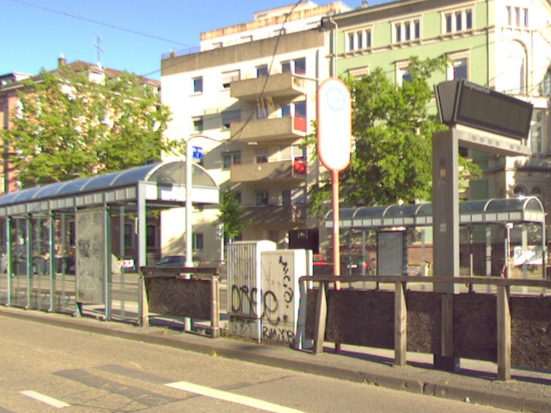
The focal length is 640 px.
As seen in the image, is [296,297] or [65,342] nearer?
[296,297]

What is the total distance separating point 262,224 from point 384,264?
783 inches

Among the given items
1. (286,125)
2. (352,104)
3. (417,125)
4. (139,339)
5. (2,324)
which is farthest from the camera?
(286,125)

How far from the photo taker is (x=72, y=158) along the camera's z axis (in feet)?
142

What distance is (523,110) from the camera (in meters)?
7.74

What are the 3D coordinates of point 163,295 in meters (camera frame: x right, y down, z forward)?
(-1.87, 1.50, 11.49)

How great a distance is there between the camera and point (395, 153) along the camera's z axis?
30.8 meters

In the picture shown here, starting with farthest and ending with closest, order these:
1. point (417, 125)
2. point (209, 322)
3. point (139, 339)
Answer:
point (417, 125)
point (139, 339)
point (209, 322)

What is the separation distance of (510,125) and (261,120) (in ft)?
117

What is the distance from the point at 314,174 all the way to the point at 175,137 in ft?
42.3

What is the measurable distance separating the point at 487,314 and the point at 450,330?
49 centimetres

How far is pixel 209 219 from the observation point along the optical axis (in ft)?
155

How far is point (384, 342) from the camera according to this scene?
7.34 metres

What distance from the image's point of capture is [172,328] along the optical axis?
1186 centimetres

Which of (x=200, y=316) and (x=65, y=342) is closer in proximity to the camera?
(x=200, y=316)

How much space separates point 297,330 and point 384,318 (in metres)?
1.68

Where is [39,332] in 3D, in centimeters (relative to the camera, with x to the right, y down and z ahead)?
(-432, 233, 1299)

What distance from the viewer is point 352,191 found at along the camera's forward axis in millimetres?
36157

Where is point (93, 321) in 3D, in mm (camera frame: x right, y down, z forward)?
(-3588, 2276, 13839)

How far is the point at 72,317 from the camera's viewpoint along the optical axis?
14925 mm

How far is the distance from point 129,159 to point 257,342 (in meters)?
37.0

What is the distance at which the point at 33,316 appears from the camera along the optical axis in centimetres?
1505
